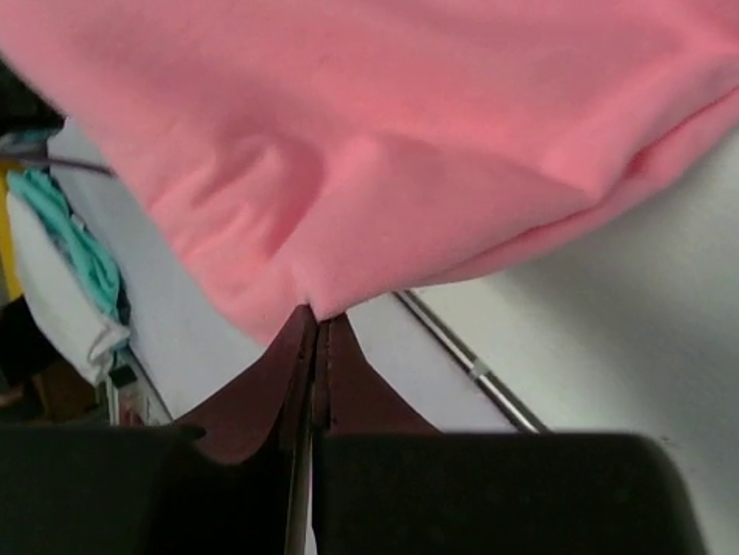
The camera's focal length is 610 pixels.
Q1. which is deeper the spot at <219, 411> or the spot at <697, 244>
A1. The spot at <697, 244>.

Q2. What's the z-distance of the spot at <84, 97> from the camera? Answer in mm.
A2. 166 mm.

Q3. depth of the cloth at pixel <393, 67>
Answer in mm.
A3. 184 mm.

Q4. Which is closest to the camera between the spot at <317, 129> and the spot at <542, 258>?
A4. The spot at <317, 129>.

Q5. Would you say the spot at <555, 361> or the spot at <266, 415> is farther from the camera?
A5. The spot at <555, 361>.

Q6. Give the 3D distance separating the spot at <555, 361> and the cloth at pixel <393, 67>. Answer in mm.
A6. 148 mm.

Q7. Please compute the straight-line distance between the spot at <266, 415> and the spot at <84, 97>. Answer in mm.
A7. 129 mm.

